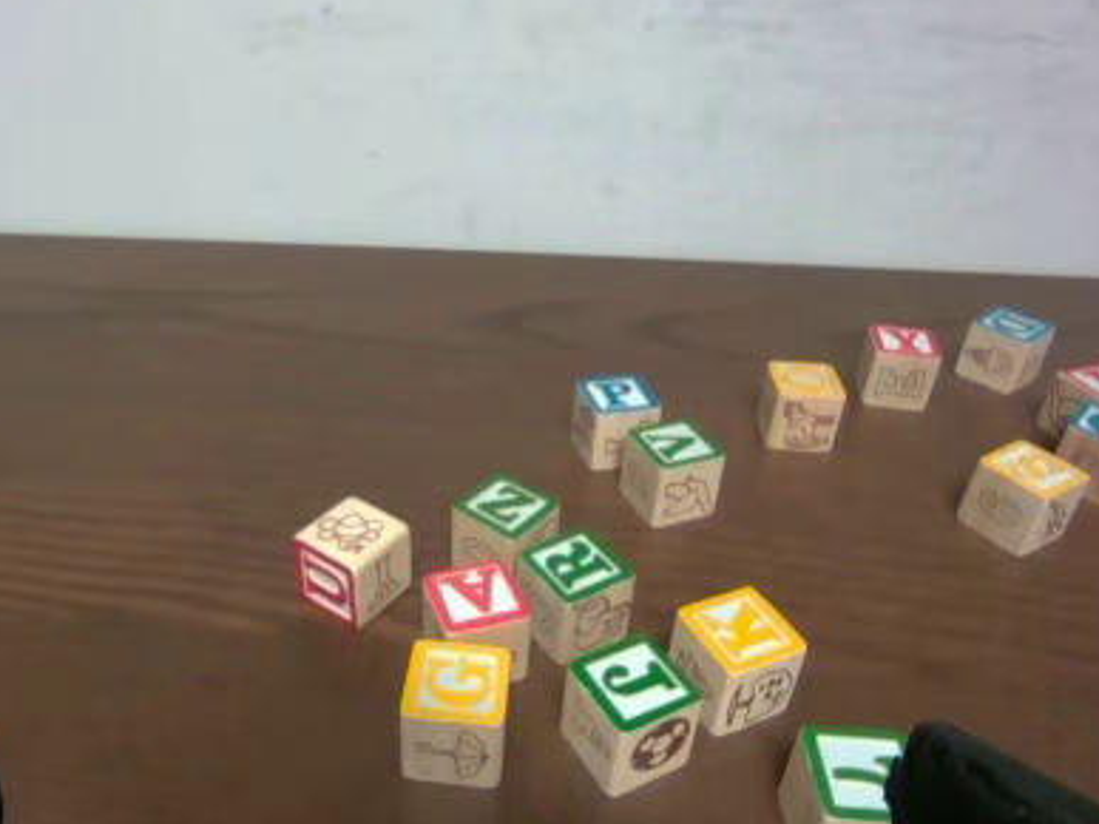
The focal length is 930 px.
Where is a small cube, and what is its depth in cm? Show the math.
Position in the image: (452, 703)
Opposite edges: (448, 781), (459, 642)
Apparent size = sqrt((459 - 448)^2 + (781 - 642)^2) = 139 px
Actual size: about 4.1 cm
Depth = focal length * actual size / apparent size = 930 * 4.1 / 139 = 27.4 cm
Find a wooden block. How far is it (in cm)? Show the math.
Position in the image: (631, 691)
Opposite edges: (600, 648), (663, 775)
Apparent size = sqrt((663 - 600)^2 + (775 - 648)^2) = 142 px
Actual size: about 4.2 cm
Depth = focal length * actual size / apparent size = 930 * 4.2 / 142 = 27.5 cm
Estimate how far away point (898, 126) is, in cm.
53.9
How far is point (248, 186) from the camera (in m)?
0.597
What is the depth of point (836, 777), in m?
0.244
